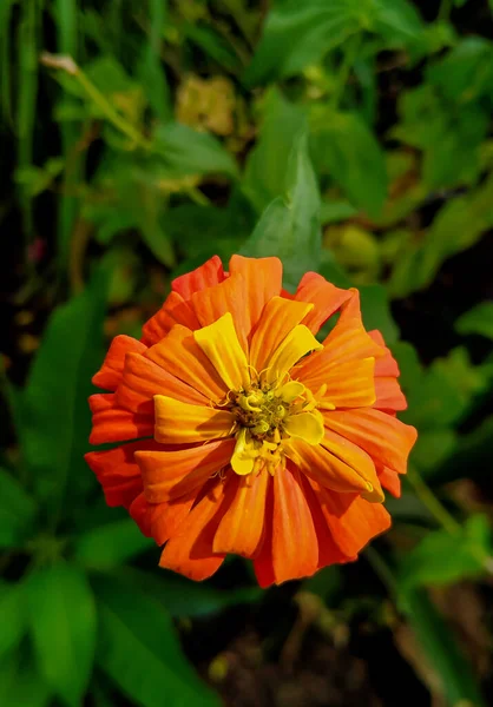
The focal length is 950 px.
**The flower center: how wide?
[A] 4.4 cm
[B] 2.1 cm**
[B] 2.1 cm

**real length of the curled petal located at 181,468?**
1.8 cm

**Can you estimate how wide the curled petal located at 181,468 actually is?**
0.8 cm

**Jaw opening for the orange petal located at 293,529?**
0.8 cm

**What does the thin stem located at 97,97 measure across?**
0.3 cm

